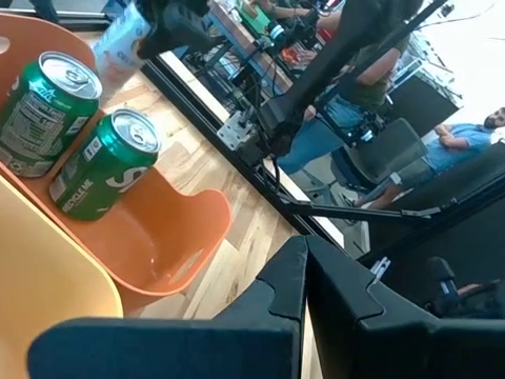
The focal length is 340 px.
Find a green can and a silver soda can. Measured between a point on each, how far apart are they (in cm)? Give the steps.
Green can: pixel (108, 163), depth ≈ 31.6 cm
Silver soda can: pixel (120, 62), depth ≈ 42.9 cm
Difference in the image plane ≈ 14.4 cm
Depth difference = 42.9 − 31.6 = 11.3 cm
Straight-line distance = √(difference in the image plane² + depth difference²) = √(14.4² + 11.3²) = 18.3 cm
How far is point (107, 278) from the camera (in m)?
0.223
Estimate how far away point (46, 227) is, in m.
0.215
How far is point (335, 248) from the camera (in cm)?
9.3
